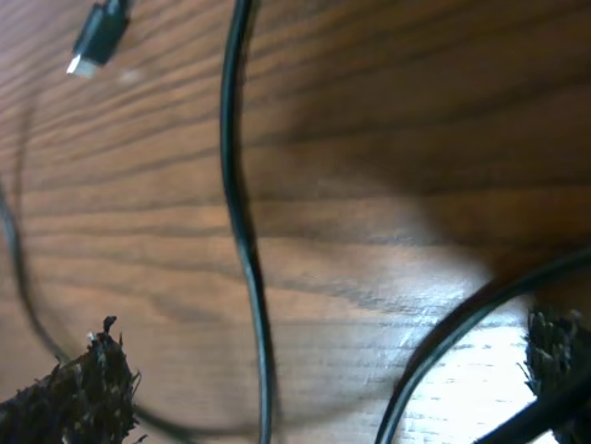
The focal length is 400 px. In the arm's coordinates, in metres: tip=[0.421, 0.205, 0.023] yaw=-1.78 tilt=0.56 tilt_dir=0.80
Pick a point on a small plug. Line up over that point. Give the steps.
Small plug: at (105, 25)
Where the gripper would land: (363, 321)
Offset right in the image ≈ -0.097 m
Offset up in the image ≈ 0.098 m
Image right, in the arm's axes = (cos(yaw), sin(yaw)) = (cos(-1.78), sin(-1.78)) = (-0.208, -0.978)
Image up, in the arm's axes = (-sin(yaw), cos(yaw)) = (0.978, -0.208)
Move = offset right × image right + offset up × image up = -0.097 × (-0.208, -0.978) + 0.098 × (0.978, -0.208) = (0.116, 0.074) m
Goal = tip + move = (0.421, 0.205) + (0.116, 0.074) = (0.537, 0.279) m
Length of the move = √(0.116² + 0.074²) = 0.138 m
Already lined up (within 0.02 m)? 0.138 ≥ 0.02, so no
